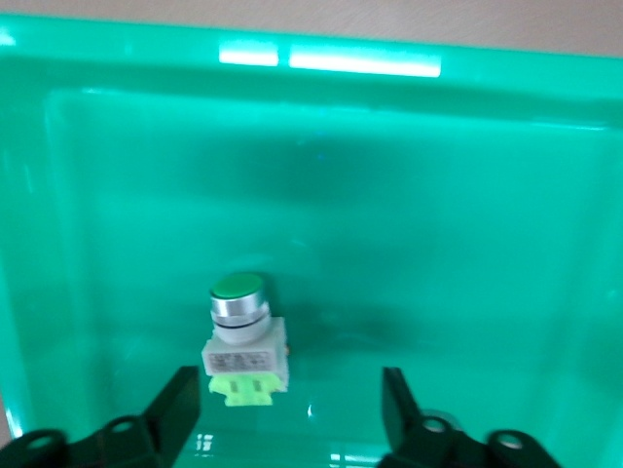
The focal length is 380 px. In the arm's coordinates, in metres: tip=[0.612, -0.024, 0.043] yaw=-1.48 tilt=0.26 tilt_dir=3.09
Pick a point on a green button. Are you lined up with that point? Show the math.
Green button: at (243, 335)
Spot straight below the gripper: (298, 320)
Error right in the picture: about -0.024 m
Error up in the picture: about 0.007 m (measured parallel to the ground, though from here the point appears below the landing spot)
Picture right, in the arm's axes = (cos(yaw), sin(yaw)) = (cos(-1.48), sin(-1.48)) = (0.091, -0.996)
Picture up, in the arm's axes = (-sin(yaw), cos(yaw)) = (0.996, 0.091)
Move = error right * picture right + error up * picture up = -0.024 * (0.091, -0.996) + 0.007 * (0.996, 0.091) = (0.005, 0.025) m
New position = tip + move = (0.612, -0.024) + (0.005, 0.025) = (0.617, 0.001) m
Length of the move = sqrt(0.005^2 + 0.025^2) = 0.025 m
Lined up (within 0.02 m)? 0.025 >= 0.02, so no
